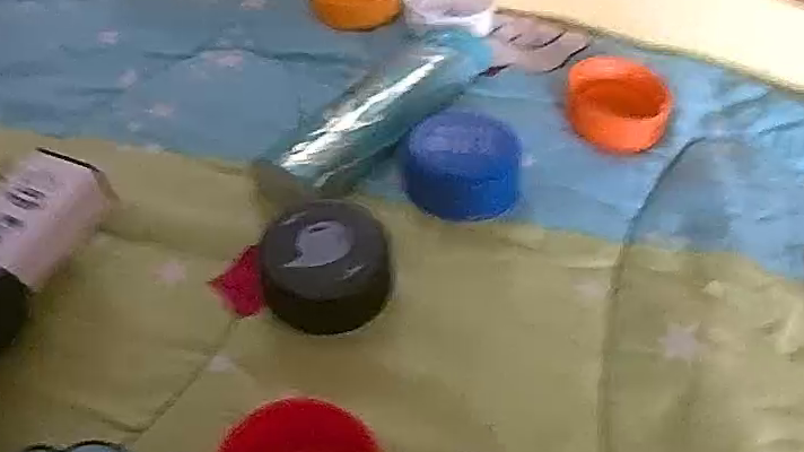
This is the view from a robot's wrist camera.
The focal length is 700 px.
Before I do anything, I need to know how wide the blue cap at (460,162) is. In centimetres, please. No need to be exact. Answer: 3 centimetres
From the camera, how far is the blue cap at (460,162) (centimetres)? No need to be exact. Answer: 16 centimetres
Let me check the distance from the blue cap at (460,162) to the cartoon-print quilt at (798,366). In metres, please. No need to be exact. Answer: 0.09 metres
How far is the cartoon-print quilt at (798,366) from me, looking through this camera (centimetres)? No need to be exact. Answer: 13 centimetres
